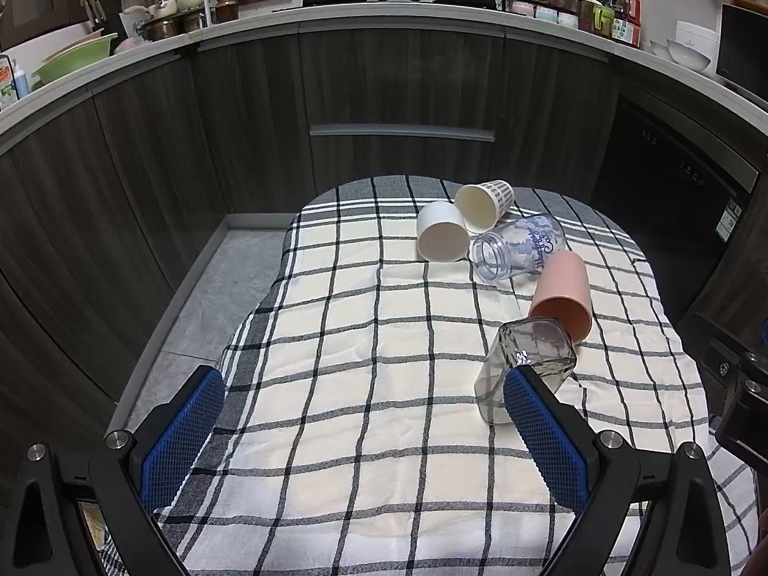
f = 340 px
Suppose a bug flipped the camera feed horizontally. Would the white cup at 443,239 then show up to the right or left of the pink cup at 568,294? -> right
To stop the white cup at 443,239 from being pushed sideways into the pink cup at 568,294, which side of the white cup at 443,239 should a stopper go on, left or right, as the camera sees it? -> right
